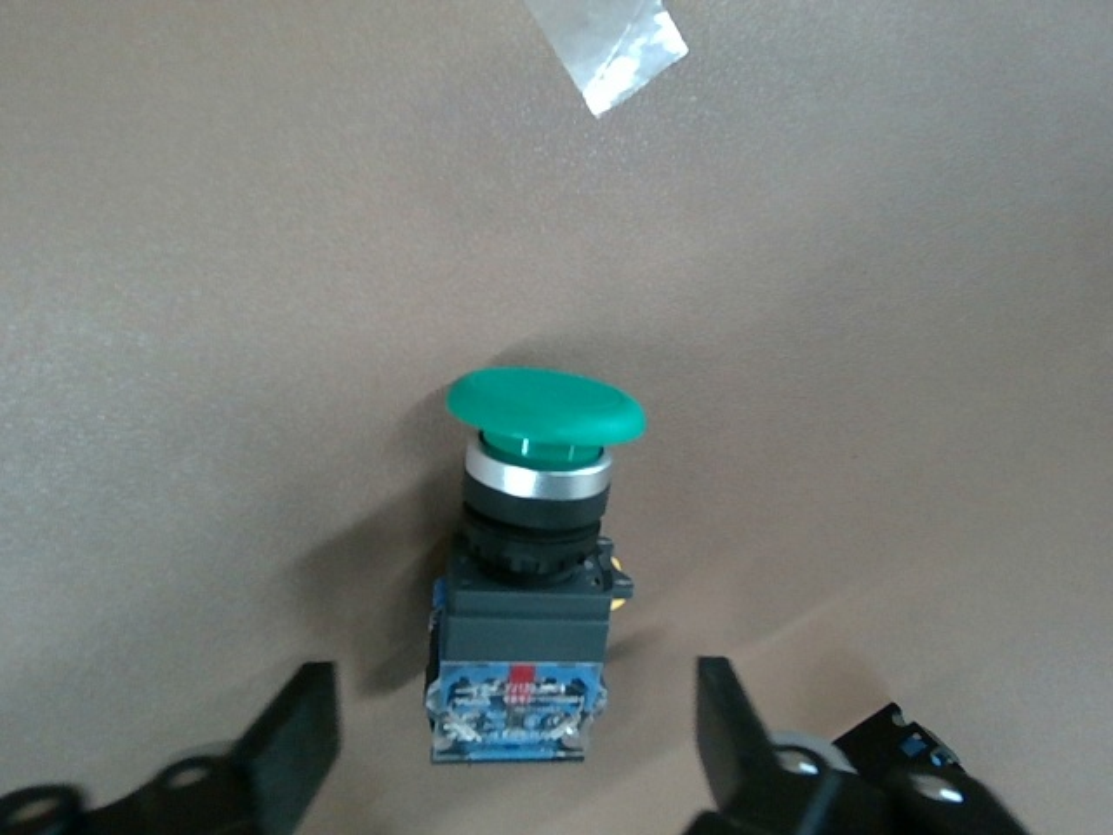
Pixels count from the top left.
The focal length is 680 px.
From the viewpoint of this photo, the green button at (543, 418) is 12 centimeters away.
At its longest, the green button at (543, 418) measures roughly 4 centimeters.
